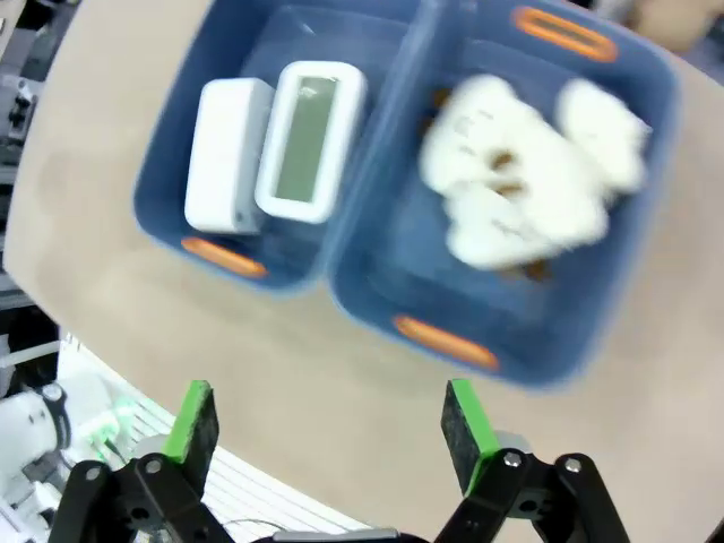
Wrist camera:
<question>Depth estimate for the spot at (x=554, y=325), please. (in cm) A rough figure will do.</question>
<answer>I'd say 31 cm.</answer>
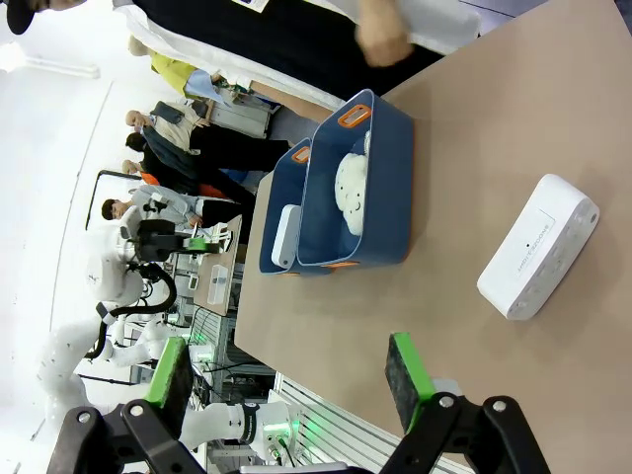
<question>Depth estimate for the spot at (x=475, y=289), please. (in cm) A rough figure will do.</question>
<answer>I'd say 42 cm.</answer>
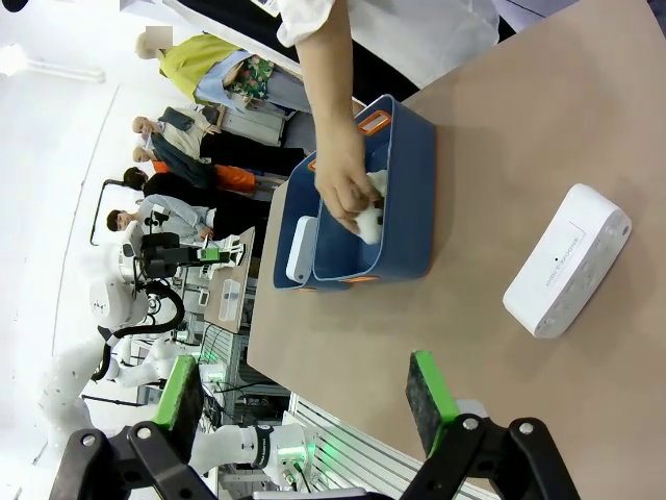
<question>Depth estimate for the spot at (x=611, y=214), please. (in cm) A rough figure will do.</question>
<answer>I'd say 25 cm.</answer>
